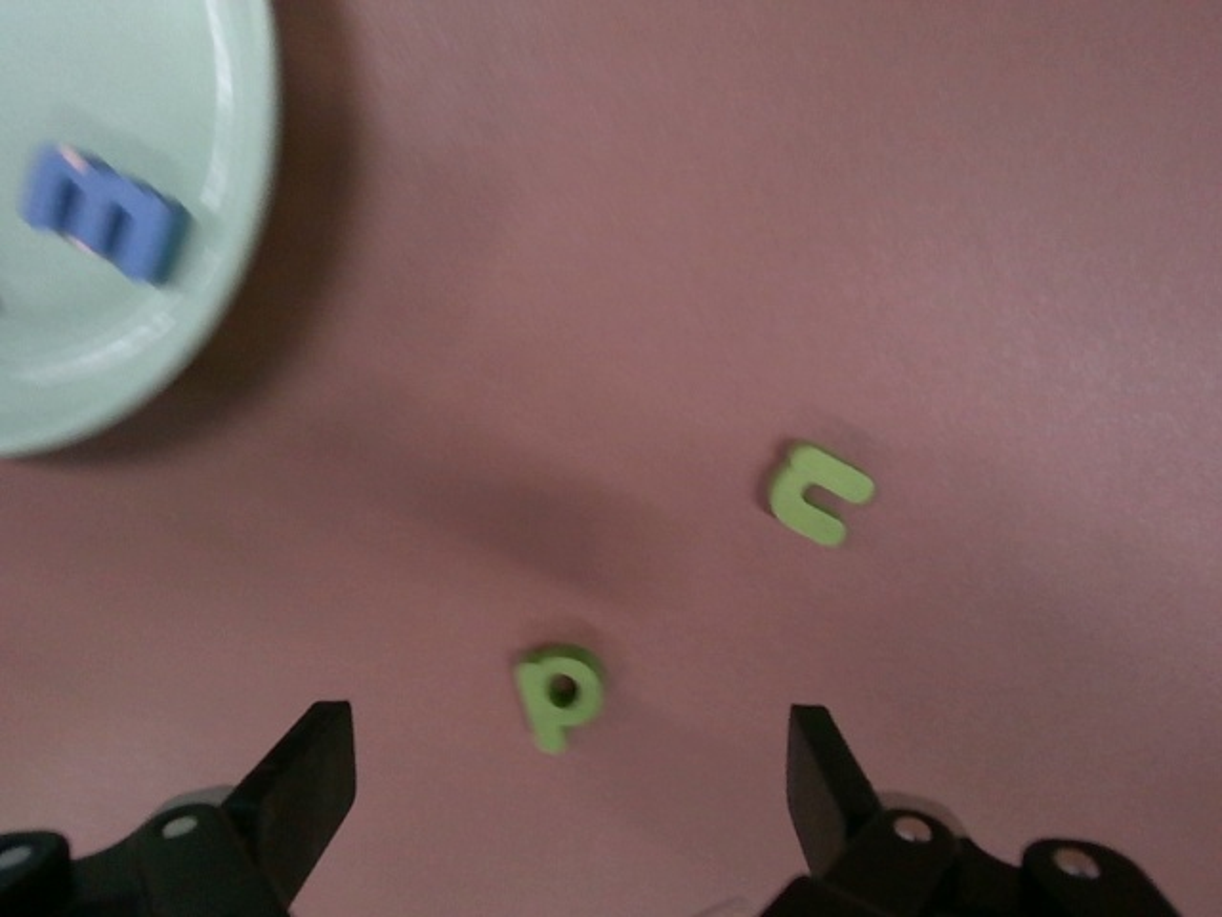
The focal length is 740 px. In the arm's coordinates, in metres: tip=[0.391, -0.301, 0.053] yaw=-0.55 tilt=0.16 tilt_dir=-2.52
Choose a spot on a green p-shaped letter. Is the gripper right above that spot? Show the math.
Green p-shaped letter: at (558, 694)
Going straight down, the gripper lands at: (595, 622)
Offset right in the picture ≈ -0.013 m
Offset up in the picture ≈ -0.023 m
Picture right, in the arm's axes = (cos(yaw), sin(yaw)) = (cos(-0.55), sin(-0.55)) = (0.853, -0.523)
Picture up, in the arm's axes = (-sin(yaw), cos(yaw)) = (0.523, 0.853)
Move = offset right · picture right + offset up · picture up = -0.013 · (0.853, -0.523) + (-0.023) · (0.523, 0.853) = (-0.023, -0.013) m
New position = tip + move = (0.391, -0.301) + (-0.023, -0.013) = (0.368, -0.314) m
Length of the move = √((-0.023)² + (-0.013)²) = 0.026 m
Lined up (within 0.02 m)? 0.026 ≥ 0.02, so no
